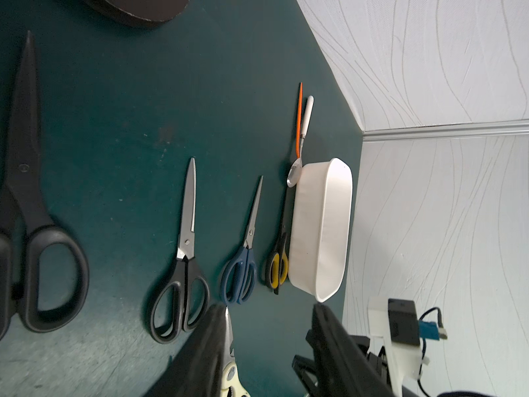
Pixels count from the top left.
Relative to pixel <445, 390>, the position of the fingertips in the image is higher.
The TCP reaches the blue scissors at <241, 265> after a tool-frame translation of 1.5 inches left, 4.9 inches down and 6.3 inches forward.
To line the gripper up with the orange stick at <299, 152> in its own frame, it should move 2.0 inches right and 1.3 inches down.
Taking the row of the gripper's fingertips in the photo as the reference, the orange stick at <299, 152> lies above it.
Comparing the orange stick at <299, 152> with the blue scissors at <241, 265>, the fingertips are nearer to the blue scissors.
